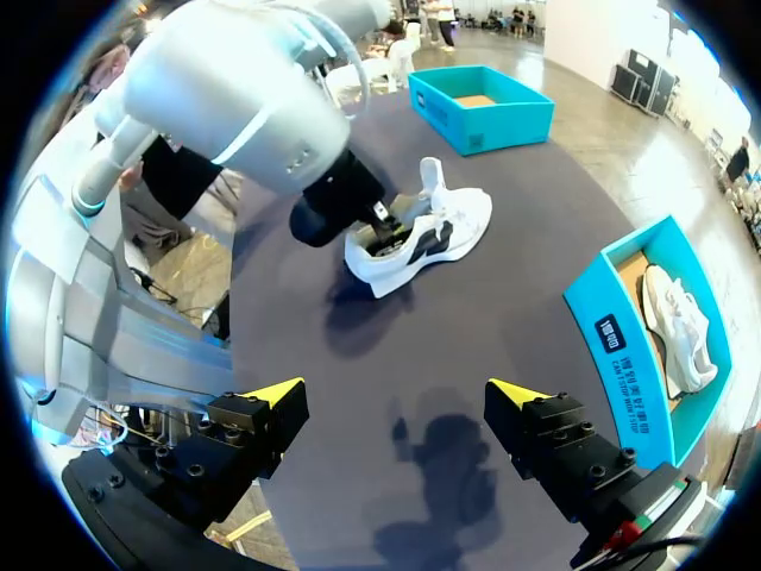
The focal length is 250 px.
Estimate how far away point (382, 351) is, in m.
0.393
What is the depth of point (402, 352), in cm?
38.7
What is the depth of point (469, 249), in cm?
42.7
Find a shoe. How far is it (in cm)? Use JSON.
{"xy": [445, 223], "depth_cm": 38.7}
